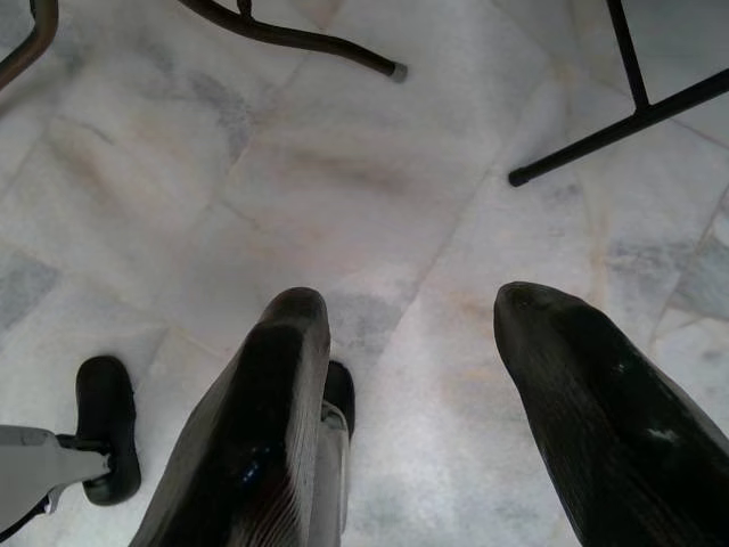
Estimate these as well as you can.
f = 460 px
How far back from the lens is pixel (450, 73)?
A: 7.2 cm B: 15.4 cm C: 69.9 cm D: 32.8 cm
C
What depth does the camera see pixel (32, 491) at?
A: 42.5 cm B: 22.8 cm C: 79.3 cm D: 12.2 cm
A
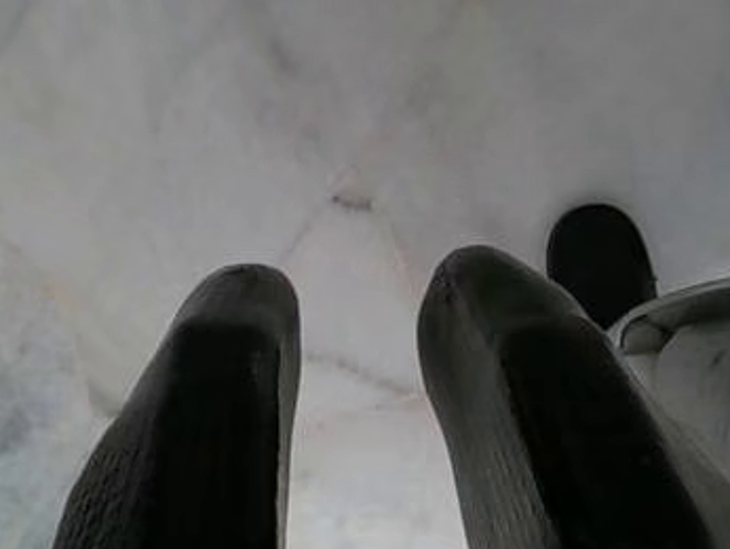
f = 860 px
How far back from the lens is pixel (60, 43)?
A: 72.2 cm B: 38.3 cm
A
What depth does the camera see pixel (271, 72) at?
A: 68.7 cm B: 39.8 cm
A
